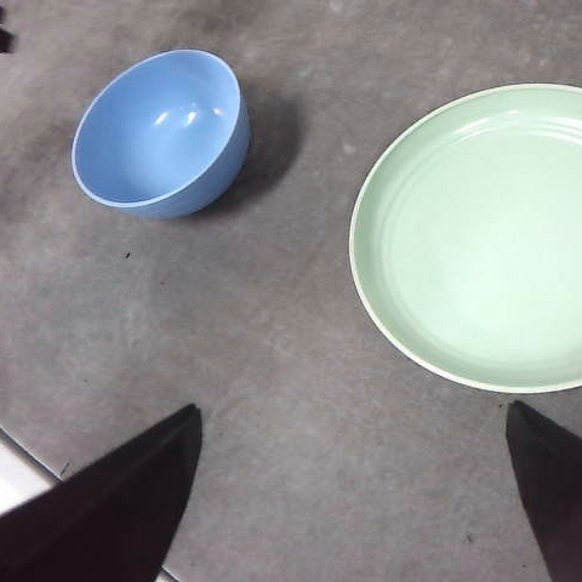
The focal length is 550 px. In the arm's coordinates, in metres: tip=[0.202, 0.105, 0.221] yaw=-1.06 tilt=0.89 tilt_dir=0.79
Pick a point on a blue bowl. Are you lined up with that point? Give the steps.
Blue bowl: pixel (159, 146)
Spot straight below the gripper: (469, 508)
Gap right in the picture ≈ -0.221 m
Gap up in the picture ≈ 0.273 m
Picture right, in the arm's axes = (cos(yaw), sin(yaw)) = (cos(-1.06), sin(-1.06)) = (0.489, -0.872)
Picture up, in the arm's axes = (-sin(yaw), cos(yaw)) = (0.872, 0.489)
Move = gap right * picture right + gap up * picture up = -0.221 * (0.489, -0.872) + 0.273 * (0.872, 0.489) = (0.130, 0.326) m
New position = tip + move = (0.202, 0.105) + (0.130, 0.326) = (0.332, 0.431) m
Length of the move = sqrt(0.130^2 + 0.326^2) = 0.351 m
Lined up (within 0.02 m)? 0.351 >= 0.02, so no
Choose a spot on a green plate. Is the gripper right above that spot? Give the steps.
Green plate: pixel (531, 224)
Spot straight below the gripper: (469, 508)
Gap right in the picture ≈ 0.053 m
Gap up in the picture ≈ 0.163 m
Picture right, in the arm's axes = (cos(yaw), sin(yaw)) = (cos(-1.06), sin(-1.06)) = (0.489, -0.872)
Picture up, in the arm's axes = (-sin(yaw), cos(yaw)) = (0.872, 0.489)
Move = gap right * picture right + gap up * picture up = 0.053 * (0.489, -0.872) + 0.163 * (0.872, 0.489) = (0.168, 0.033) m
New position = tip + move = (0.202, 0.105) + (0.168, 0.033) = (0.370, 0.138) m
Length of the move = sqrt(0.168^2 + 0.033^2) = 0.171 m
Lined up (within 0.02 m)? 0.171 >= 0.02, so no
